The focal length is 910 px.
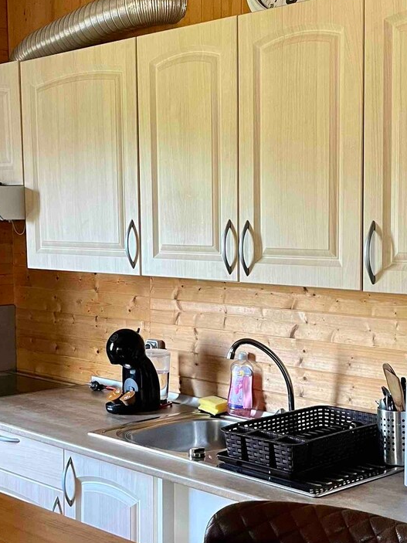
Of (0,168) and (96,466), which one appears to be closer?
(96,466)

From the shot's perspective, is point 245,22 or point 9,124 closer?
point 245,22

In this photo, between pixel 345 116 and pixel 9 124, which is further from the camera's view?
pixel 9 124

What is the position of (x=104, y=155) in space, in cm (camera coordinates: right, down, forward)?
(-33, -38, 300)

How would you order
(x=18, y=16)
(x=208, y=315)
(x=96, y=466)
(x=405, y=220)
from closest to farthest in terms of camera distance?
(x=405, y=220) < (x=96, y=466) < (x=208, y=315) < (x=18, y=16)

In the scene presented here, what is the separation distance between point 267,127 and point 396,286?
59 centimetres

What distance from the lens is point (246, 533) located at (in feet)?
5.05

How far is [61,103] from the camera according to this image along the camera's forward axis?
3.15m

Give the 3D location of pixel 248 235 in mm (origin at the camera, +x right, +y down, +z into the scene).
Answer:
(125, -99, 2564)

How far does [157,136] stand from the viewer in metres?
2.81

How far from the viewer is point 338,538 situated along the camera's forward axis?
1.49 meters

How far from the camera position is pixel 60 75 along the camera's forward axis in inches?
124

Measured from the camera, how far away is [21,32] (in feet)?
12.8

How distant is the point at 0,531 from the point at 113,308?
2.01 metres

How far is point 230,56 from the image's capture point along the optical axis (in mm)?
2572

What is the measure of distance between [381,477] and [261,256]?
0.67m

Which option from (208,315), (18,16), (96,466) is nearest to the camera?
(96,466)

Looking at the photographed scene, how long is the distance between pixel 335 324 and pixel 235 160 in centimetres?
61

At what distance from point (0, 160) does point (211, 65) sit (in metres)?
1.12

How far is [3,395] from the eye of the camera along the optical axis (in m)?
3.48

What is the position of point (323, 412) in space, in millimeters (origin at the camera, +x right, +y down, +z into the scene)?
(348, 412, 2648)

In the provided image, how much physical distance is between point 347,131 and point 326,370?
0.86 m

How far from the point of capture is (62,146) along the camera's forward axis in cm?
316
